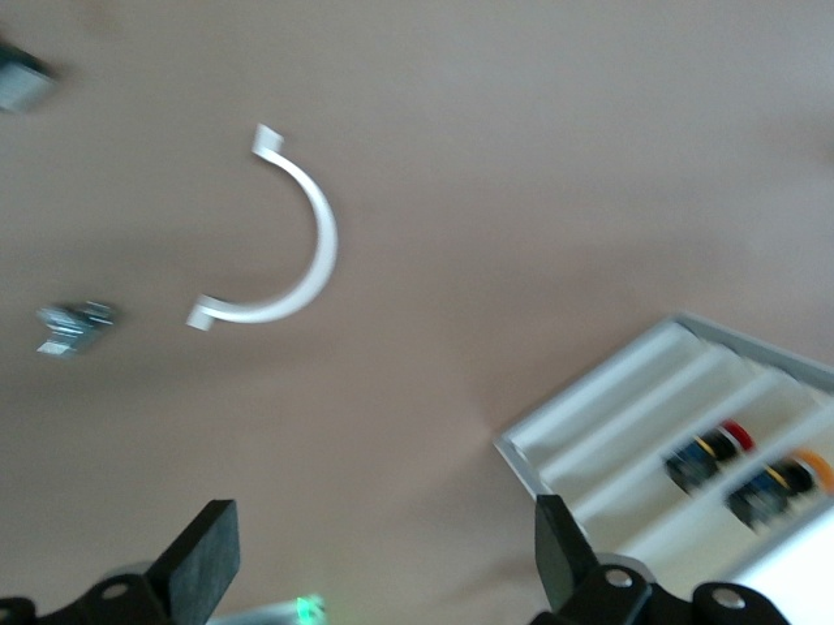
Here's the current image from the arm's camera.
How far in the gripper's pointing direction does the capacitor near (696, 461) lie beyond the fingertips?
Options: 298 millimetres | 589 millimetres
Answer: 298 millimetres
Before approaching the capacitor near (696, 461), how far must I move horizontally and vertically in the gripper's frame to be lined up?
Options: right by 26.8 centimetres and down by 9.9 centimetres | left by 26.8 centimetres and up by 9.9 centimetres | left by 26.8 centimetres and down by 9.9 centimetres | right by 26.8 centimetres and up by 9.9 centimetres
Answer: right by 26.8 centimetres and down by 9.9 centimetres
